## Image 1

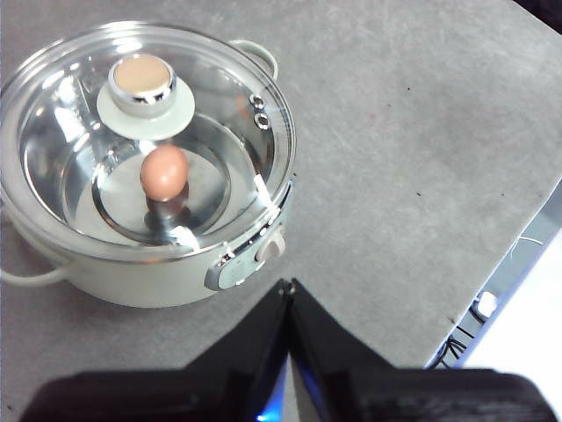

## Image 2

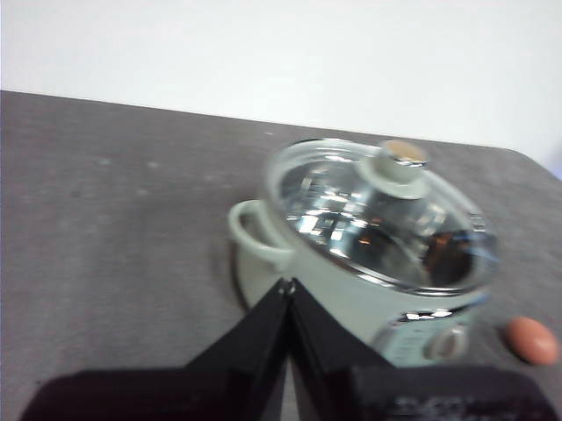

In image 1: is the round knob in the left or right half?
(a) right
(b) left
(b)
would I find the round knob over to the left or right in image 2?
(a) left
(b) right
(b)
